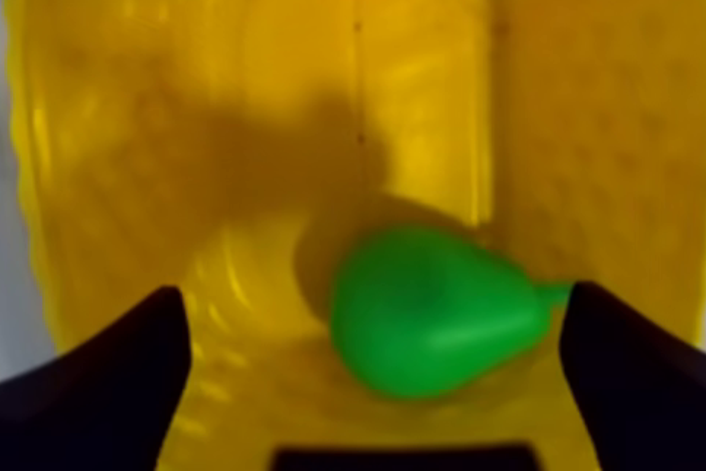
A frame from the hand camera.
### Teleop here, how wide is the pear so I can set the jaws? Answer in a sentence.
The span of the pear from edge to edge is 0.073 meters.

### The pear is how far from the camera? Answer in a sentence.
Relative to the camera, the pear sits at a depth of 0.191 meters.

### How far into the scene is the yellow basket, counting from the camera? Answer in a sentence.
The range from the camera to the yellow basket is 0.186 meters.

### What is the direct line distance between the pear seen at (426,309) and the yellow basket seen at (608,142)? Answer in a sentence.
As the crow flies, the pear to the yellow basket is 0.087 meters.

